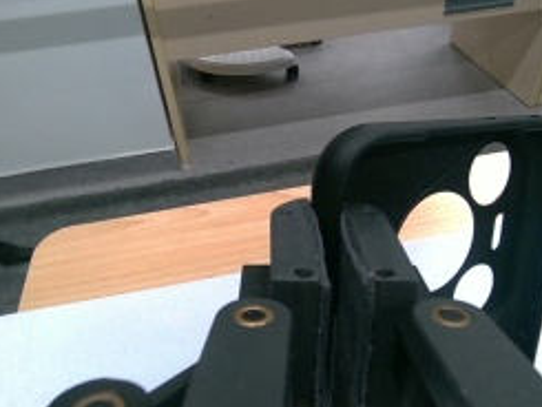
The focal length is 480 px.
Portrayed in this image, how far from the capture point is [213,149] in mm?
1540

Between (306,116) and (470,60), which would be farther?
(470,60)

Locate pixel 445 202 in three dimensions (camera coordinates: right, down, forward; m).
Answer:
(0.132, -0.001, 0.360)

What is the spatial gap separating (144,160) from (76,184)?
0.211 metres

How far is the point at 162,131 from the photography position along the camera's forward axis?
4.533 feet

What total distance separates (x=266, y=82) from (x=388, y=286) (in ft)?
6.014

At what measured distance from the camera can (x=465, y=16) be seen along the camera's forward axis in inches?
53.42

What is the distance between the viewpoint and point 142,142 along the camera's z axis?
1391 millimetres

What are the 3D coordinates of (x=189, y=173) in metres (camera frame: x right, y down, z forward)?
(-0.245, -0.089, 1.447)

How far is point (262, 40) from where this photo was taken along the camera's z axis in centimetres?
130.0

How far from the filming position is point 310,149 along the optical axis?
59.15 inches

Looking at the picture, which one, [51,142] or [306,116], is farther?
[306,116]

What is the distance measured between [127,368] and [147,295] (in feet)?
0.161

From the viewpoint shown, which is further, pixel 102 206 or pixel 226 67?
pixel 226 67

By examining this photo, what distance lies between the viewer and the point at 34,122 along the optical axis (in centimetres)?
128.7

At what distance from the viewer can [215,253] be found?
34.0 centimetres

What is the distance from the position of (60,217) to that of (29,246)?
0.115 metres

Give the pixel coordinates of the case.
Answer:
(439, 140)
